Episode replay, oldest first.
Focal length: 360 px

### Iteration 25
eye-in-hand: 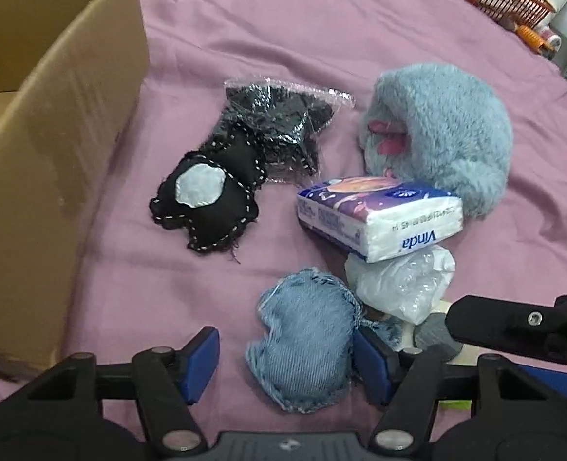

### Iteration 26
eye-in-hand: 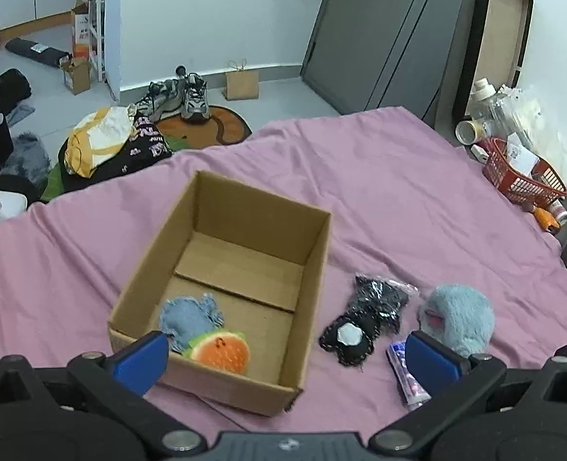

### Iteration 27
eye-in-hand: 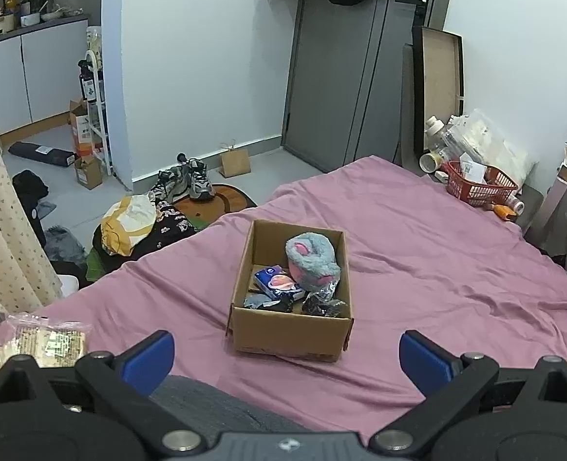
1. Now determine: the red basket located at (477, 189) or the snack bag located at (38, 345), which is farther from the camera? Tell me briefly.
I think the red basket.
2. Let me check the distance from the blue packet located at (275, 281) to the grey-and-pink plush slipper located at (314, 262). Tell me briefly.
Somewhere around 7.1 cm.
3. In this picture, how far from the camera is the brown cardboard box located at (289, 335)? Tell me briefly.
44.5 cm.
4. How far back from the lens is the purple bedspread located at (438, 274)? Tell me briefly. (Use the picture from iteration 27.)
About 62.0 cm from the camera.
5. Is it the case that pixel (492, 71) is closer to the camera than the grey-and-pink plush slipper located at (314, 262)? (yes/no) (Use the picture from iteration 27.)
no
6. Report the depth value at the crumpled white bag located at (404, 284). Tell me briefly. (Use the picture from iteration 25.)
13.7 cm, roughly.
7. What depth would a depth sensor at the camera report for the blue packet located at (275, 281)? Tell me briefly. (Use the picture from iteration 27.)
Roughly 55.1 cm.
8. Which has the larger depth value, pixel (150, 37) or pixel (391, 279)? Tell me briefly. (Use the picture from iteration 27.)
Pixel (150, 37) is farther.
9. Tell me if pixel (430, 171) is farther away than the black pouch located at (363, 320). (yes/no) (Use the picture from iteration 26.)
yes
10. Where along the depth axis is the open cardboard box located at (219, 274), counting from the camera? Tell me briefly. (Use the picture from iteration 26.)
It's roughly 39.0 cm from the lens.
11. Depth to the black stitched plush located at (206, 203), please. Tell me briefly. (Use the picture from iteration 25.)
The depth is 16.7 cm.
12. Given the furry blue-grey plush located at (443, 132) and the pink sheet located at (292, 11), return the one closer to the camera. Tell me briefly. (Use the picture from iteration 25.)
It looks like the furry blue-grey plush is nearer.
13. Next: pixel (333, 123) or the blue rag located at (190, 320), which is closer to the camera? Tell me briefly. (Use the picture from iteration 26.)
Should be the blue rag located at (190, 320).
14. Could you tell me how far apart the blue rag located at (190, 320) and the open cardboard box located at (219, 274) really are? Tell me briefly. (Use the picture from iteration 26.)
Looks like 7.8 cm.
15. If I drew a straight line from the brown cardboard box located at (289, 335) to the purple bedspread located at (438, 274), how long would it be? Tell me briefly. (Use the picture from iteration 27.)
That's roughly 33.2 cm.
